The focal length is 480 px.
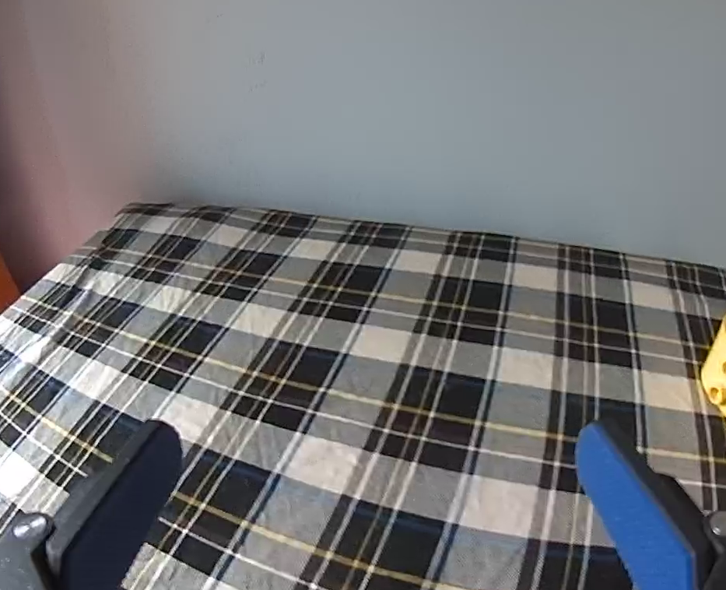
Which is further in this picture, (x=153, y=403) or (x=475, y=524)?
(x=153, y=403)

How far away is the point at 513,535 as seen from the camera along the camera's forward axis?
141mm

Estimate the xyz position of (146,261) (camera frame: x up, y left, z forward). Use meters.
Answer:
(0.023, 0.151, 0.308)

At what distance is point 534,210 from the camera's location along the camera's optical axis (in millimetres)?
284

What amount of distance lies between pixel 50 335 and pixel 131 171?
0.208 metres

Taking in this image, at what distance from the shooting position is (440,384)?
0.659 ft

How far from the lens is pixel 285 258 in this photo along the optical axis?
0.965 feet

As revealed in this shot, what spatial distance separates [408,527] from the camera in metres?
0.149

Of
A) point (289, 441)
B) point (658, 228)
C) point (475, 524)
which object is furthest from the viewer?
point (658, 228)

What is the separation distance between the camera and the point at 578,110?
241 mm

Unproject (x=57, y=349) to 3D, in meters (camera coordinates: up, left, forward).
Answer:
(-0.033, 0.182, 0.241)

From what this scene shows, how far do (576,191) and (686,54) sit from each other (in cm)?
11.3

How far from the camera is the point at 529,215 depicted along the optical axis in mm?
287

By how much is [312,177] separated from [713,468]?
0.987 ft

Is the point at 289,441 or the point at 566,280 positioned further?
the point at 566,280

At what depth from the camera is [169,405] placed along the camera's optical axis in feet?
0.665
